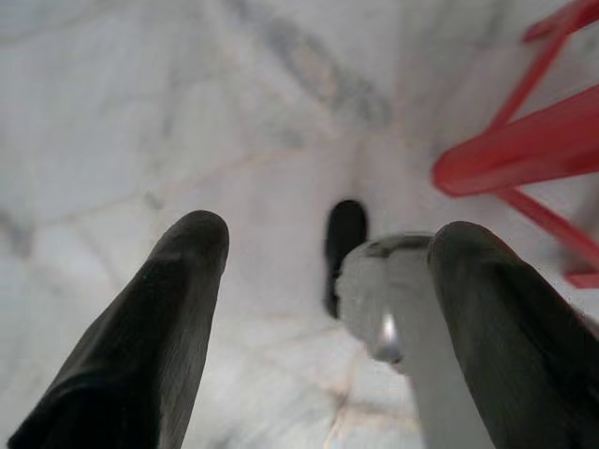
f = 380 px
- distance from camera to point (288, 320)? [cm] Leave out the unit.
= 66.0
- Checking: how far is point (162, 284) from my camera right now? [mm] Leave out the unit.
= 67
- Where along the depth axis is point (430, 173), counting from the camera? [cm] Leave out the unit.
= 65.1
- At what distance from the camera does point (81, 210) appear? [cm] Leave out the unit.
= 64.9
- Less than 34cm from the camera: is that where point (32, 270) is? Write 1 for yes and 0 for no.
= 0
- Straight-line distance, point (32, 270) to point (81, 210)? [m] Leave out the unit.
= 0.135
